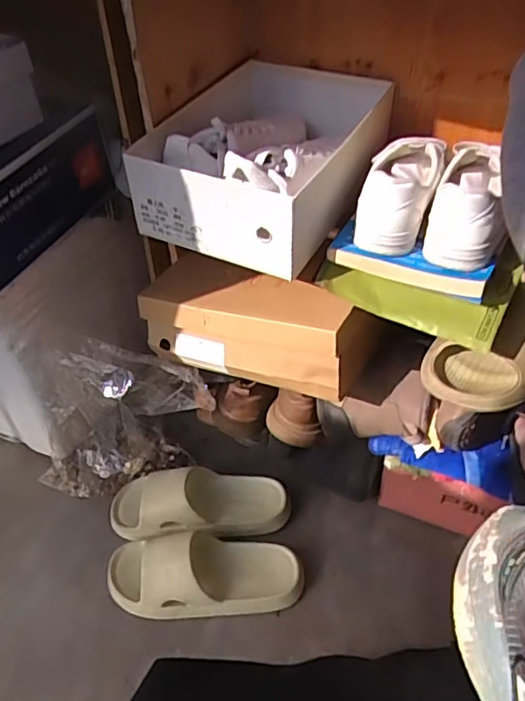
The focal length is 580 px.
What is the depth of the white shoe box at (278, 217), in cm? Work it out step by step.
Opposite edges: (124, 150), (379, 149)
True size across the view: about 31.5 cm
Apparent size = sqrt((379 - 124)^2 + (150 - 149)^2) = 255 px
Distance from the camera = focal length * true size / apparent size = 580 * 31.5 / 255 = 71.6 cm
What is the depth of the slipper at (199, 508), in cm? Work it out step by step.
Opposite edges: (110, 505), (289, 499)
True size across the view: about 25.9 cm
Apparent size = sqrt((289 - 110)^2 + (505 - 499)^2) = 179 px
Distance from the camera = focal length * true size / apparent size = 580 * 25.9 / 179 = 83.9 cm
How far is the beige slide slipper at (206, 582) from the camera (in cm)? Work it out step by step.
Opposite edges: (107, 580), (302, 568)
True size across the view: about 25.8 cm
Apparent size = sqrt((302 - 107)^2 + (580 - 568)^2) = 195 px
Distance from the camera = focal length * true size / apparent size = 580 * 25.8 / 195 = 76.7 cm
